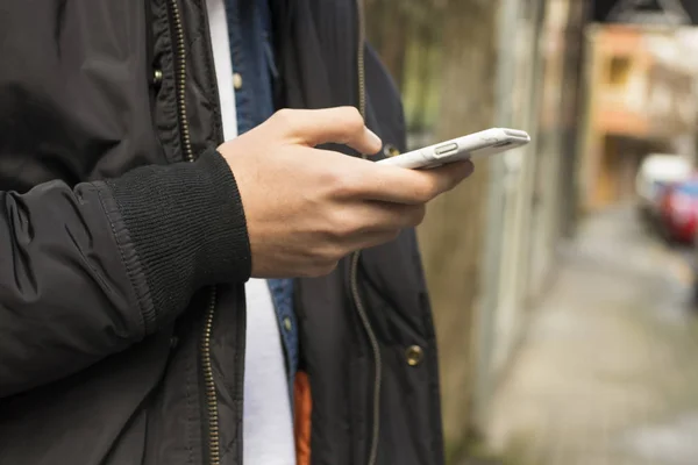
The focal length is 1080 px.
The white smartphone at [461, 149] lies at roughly 0.724 m from the camera.
